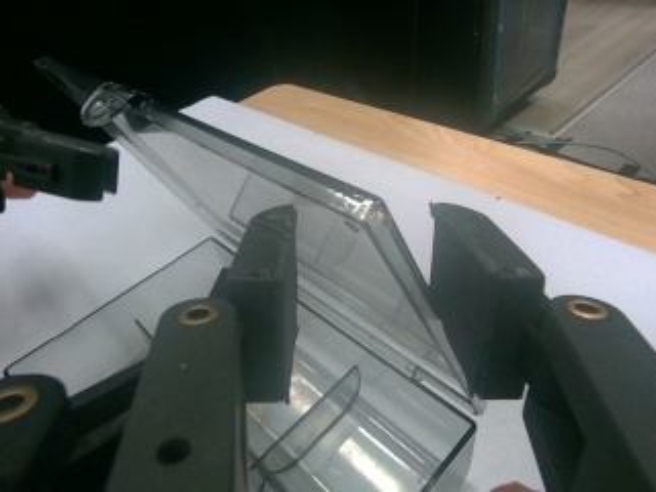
Q1. distance from the spot at <257, 97> to the spot at <490, 64> in centimeters?
A1. 109.3 centimetres.

Q2. distance from the spot at <253, 111> to the spot at <417, 199> in centimeters?
A2. 25.7 centimetres.

Q3. distance from the spot at <599, 146> to the spot at <511, 60> in centimeters?
A3. 43.3 centimetres.

